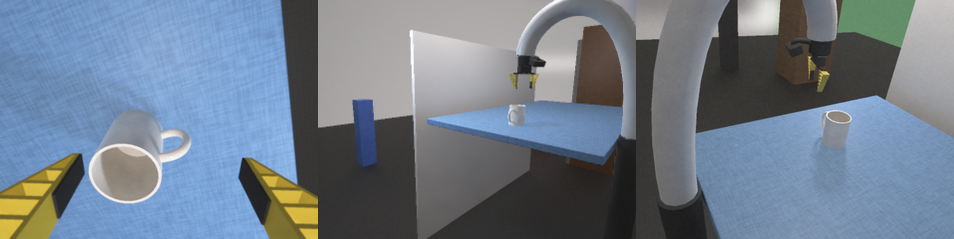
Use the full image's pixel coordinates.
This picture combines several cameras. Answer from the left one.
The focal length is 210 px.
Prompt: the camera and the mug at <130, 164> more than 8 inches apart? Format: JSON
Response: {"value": true}

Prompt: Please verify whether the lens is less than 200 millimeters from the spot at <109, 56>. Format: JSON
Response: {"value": false}

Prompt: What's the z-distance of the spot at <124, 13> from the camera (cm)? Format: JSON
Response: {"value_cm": 24.3}

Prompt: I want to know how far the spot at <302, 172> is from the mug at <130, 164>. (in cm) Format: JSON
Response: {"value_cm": 137.0}

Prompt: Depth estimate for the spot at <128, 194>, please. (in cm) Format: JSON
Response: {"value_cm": 24.4}

